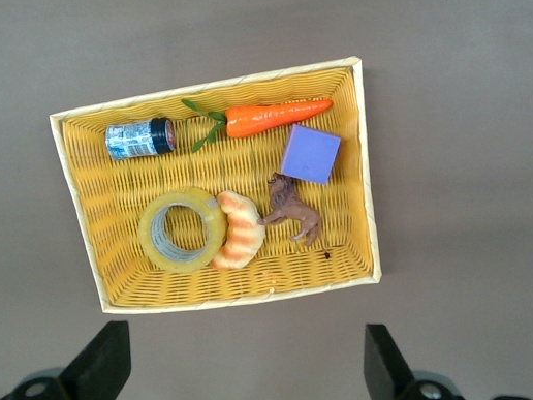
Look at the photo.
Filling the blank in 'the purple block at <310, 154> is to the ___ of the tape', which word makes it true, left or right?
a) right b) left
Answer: a)
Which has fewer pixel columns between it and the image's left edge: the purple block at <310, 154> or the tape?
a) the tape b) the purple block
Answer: a)
